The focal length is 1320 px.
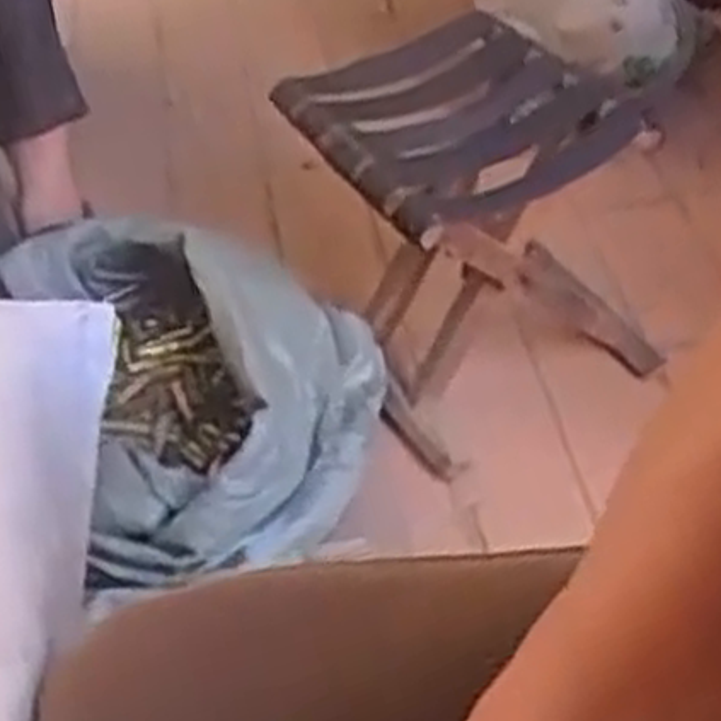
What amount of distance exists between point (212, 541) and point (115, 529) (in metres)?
0.078

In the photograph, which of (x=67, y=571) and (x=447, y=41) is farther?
(x=447, y=41)

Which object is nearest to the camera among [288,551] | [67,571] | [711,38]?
[67,571]

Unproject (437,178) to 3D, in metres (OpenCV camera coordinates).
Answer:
(0.068, -0.162, 1.165)

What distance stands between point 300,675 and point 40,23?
106.4 cm

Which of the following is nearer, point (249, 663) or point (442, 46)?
point (249, 663)

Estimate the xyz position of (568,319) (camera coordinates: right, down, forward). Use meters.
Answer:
(0.200, -0.039, 1.263)

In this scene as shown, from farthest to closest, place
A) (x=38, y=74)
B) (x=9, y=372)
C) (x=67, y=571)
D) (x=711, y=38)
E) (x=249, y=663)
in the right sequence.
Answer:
(x=711, y=38)
(x=38, y=74)
(x=9, y=372)
(x=67, y=571)
(x=249, y=663)

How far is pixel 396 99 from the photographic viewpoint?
1234mm

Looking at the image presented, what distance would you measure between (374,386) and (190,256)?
0.223 metres

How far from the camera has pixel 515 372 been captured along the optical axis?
124.0 cm

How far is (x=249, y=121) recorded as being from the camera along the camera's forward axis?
1.686m

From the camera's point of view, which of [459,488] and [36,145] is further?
[36,145]

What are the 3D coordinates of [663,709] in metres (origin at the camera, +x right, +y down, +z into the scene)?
(0.070, 0.081, 0.310)

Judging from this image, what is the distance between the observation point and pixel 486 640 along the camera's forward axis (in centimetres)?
43.4

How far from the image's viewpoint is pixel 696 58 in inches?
64.74

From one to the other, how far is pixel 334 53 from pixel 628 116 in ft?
3.509

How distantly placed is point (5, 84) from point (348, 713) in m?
1.049

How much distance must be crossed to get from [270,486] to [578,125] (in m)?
0.408

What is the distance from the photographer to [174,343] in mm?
1248

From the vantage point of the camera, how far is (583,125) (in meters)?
1.132

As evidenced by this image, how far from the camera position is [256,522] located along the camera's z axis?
112.6cm

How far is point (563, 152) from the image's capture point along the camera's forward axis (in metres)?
1.120
